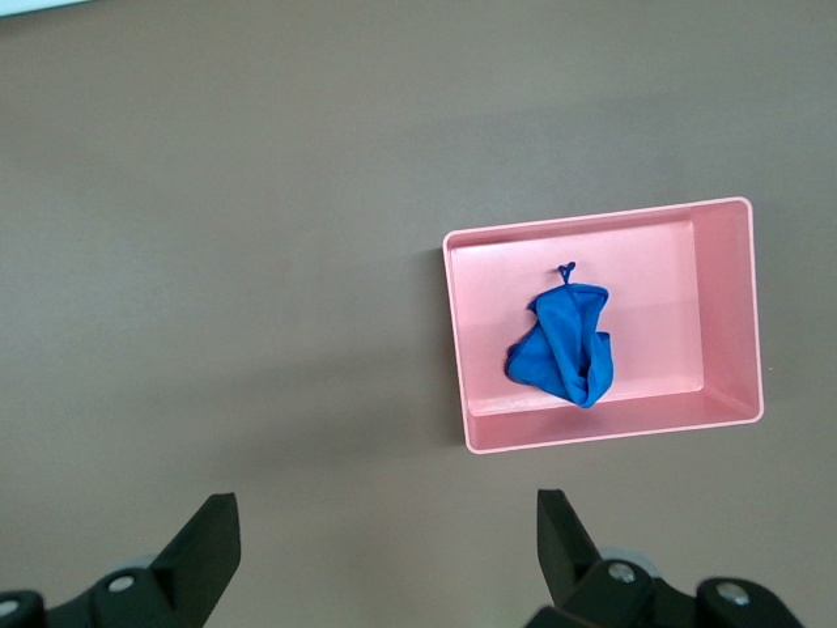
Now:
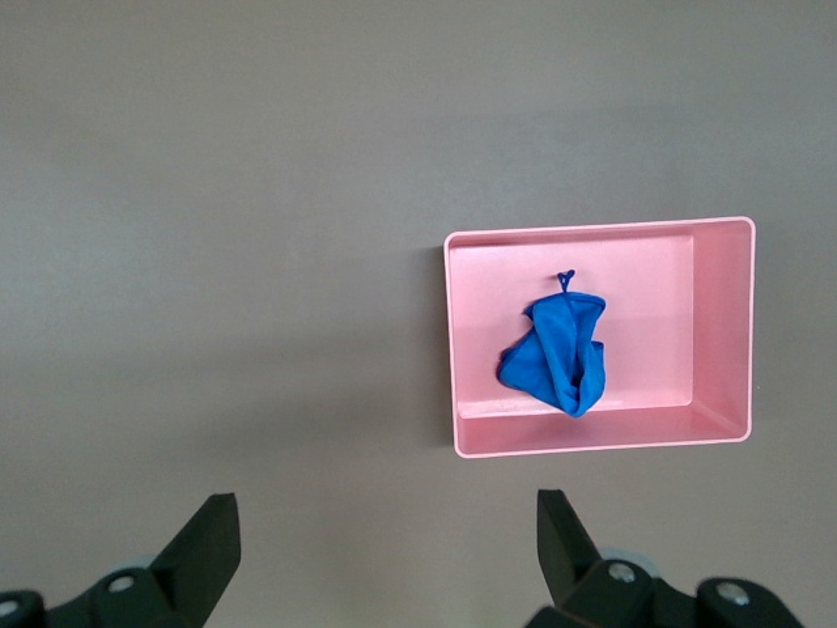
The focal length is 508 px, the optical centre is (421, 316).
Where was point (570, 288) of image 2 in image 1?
[572, 280]
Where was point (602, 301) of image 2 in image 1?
[604, 291]
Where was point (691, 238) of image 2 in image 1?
[689, 223]
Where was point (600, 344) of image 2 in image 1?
[607, 334]
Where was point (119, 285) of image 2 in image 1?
[132, 306]
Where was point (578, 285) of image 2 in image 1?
[580, 277]
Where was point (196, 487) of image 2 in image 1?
hidden
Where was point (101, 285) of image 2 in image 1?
[115, 307]
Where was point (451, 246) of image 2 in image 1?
[451, 246]
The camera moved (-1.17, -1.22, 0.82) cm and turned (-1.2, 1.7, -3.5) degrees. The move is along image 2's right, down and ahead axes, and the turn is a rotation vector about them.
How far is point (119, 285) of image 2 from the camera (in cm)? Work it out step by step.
Same point in image 1: (132, 306)
Lens distortion: small
With the camera's turn undone = (132, 306) rotated by (1.2, -1.7, 3.5) degrees = (113, 277)
Parallax in y = 277 − 285 = -8 px, too small to triangulate
Estimated depth ≈ 62.0 cm
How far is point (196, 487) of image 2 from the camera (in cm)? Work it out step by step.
Same point in image 1: hidden, so can't triangulate
Estimated depth ≈ 65.3 cm
